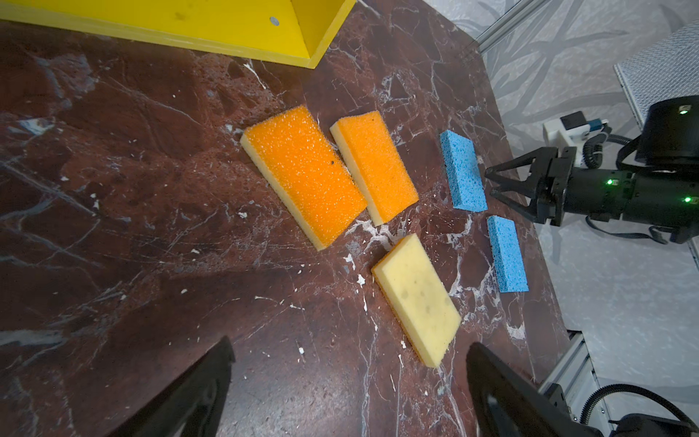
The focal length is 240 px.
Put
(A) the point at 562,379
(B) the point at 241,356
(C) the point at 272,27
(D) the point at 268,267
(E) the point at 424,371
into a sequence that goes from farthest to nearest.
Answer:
(A) the point at 562,379 > (E) the point at 424,371 > (C) the point at 272,27 > (D) the point at 268,267 > (B) the point at 241,356

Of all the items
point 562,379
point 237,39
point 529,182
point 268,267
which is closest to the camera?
point 268,267

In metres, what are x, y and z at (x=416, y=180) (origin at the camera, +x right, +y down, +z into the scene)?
(0.096, -0.049, 0.347)

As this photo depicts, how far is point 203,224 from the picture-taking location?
0.183 metres

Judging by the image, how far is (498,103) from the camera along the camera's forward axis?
2.222 ft

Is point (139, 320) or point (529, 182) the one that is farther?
point (529, 182)

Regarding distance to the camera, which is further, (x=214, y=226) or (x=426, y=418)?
(x=426, y=418)

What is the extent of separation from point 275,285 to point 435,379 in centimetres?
21.2

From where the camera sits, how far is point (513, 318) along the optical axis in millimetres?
406

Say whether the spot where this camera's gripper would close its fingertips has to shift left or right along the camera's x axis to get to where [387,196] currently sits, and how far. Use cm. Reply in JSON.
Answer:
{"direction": "right", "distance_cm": 4.4}

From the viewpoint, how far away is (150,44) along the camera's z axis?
0.630 ft

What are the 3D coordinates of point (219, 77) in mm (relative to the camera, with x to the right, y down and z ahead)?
(-115, -116, 218)

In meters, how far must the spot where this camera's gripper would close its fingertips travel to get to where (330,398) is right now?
0.144

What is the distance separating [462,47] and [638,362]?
72.5 centimetres

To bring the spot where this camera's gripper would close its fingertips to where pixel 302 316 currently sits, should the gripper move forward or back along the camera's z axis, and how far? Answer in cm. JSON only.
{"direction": "forward", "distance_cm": 11.4}

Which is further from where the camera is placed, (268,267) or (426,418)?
(426,418)

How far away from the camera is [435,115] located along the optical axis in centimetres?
42.2

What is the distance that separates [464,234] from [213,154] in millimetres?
353

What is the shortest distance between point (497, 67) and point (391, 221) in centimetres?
64.9

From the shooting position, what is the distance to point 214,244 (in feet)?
0.604

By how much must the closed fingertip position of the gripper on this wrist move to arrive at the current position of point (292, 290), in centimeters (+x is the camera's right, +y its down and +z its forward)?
(-4.7, 0.7, 11.5)

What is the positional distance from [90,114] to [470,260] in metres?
0.436

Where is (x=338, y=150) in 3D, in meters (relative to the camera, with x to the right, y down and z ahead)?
(-0.011, -0.071, 0.277)

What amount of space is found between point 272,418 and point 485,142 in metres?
0.558

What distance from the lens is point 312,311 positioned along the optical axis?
21.5 centimetres

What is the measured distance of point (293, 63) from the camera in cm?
26.6

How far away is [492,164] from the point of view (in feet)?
1.668
